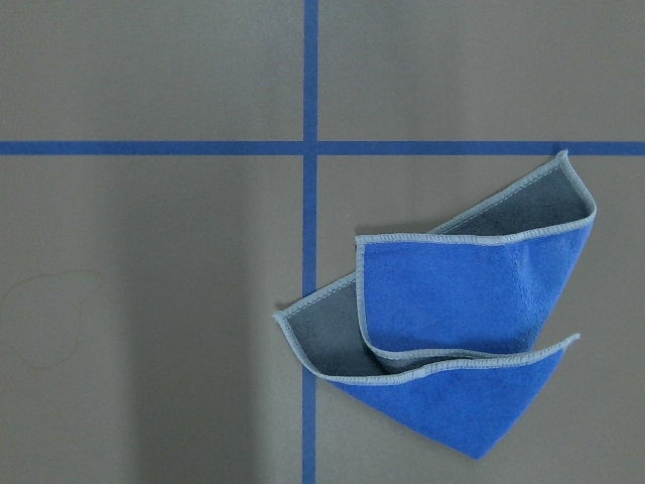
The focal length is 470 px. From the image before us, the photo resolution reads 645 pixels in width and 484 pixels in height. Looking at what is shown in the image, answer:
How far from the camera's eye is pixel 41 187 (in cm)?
33.8

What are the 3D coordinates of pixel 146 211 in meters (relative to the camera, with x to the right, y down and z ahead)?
(-0.128, -0.021, 0.338)

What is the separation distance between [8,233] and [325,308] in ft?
0.778

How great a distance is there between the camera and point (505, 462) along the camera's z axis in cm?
34.5

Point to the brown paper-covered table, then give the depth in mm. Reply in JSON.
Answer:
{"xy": [141, 262], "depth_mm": 339}

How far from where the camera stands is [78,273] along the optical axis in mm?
340

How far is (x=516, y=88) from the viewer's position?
33.4cm

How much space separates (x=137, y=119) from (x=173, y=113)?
0.027 meters

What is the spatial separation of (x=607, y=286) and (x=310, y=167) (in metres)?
0.233

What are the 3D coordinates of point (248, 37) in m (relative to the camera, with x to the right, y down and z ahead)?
(-0.054, -0.145, 0.333)

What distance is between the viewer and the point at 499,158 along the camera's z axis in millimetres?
336

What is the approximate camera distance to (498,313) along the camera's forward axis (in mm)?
319

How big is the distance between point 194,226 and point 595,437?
33.4 cm

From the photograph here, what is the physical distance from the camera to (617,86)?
33.4 centimetres

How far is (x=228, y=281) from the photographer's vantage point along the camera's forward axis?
0.340 meters
